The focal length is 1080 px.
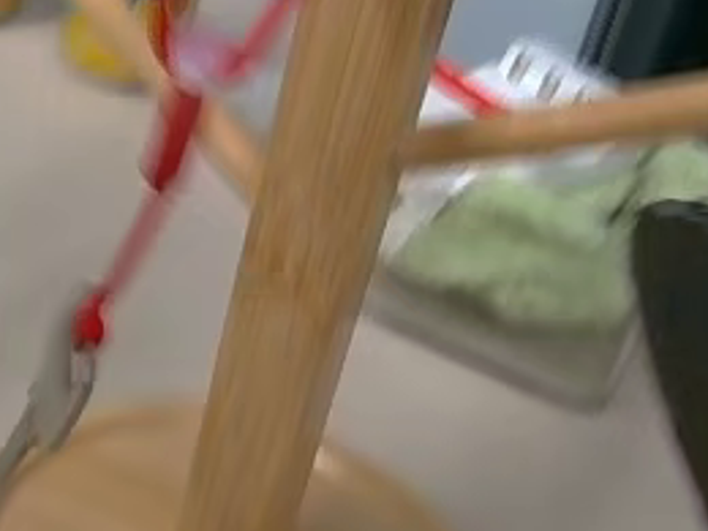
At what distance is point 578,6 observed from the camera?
794mm

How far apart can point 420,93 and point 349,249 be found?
29mm

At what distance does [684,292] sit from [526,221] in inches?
10.90

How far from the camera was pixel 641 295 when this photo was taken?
107 millimetres

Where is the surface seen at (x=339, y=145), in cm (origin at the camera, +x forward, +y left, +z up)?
(17.5, 0.3, 1.9)

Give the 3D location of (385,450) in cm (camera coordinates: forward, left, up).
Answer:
(32.3, -0.8, -5.3)

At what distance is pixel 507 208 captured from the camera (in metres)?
0.376

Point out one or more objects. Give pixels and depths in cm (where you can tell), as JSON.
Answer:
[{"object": "thin red loop keychain", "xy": [238, 6]}, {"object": "tall light-wood tree stand", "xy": [379, 200], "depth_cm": 18.2}]

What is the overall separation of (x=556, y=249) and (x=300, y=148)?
0.206 metres

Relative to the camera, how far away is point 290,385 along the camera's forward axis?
201 millimetres

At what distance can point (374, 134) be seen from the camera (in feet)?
0.570

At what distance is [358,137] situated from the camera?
0.174 metres

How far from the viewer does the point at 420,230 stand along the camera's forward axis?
39.7 cm

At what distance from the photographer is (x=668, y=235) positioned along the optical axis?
0.102 metres
